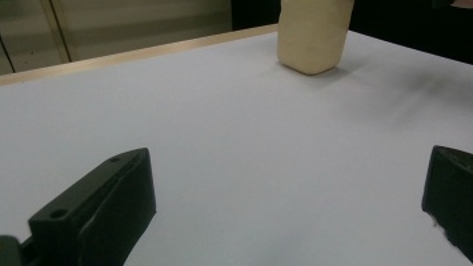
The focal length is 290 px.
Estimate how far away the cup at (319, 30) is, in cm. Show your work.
Physical size ≈ 9.8 cm
Endpoints: (279, 22), (346, 36)
Size in pixels = √((346 − 279)² + (36 − 22)²) = 68 px
Distance from the camera = focal length × physical size ÷ size in pixels = 290 × 9.8 ÷ 68 = 41.8 cm
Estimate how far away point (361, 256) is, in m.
0.190
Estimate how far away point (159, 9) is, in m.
1.478
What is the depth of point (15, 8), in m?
1.093
